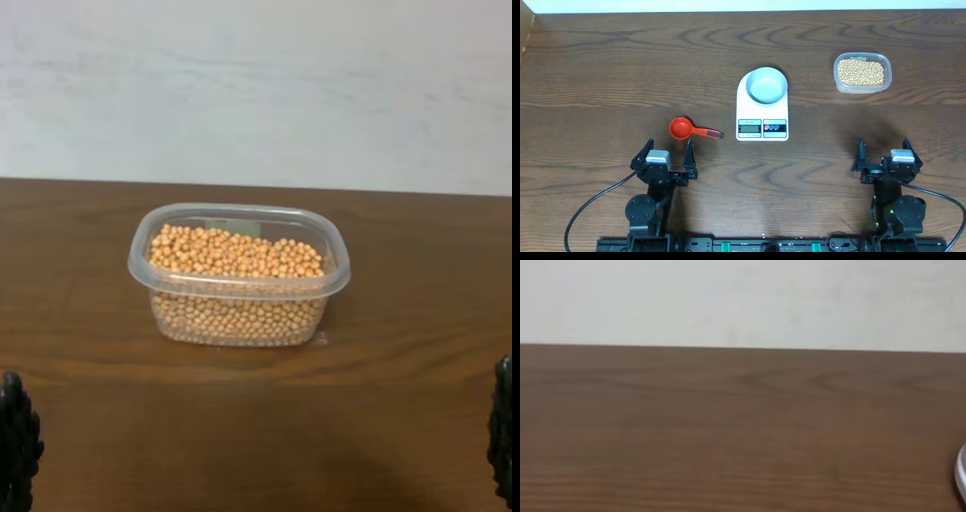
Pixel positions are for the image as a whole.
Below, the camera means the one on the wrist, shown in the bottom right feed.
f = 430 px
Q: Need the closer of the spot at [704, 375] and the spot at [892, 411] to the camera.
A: Closer: the spot at [892, 411]
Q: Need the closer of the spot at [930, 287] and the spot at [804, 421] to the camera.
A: Closer: the spot at [804, 421]
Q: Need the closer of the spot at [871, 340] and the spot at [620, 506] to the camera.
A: Closer: the spot at [620, 506]
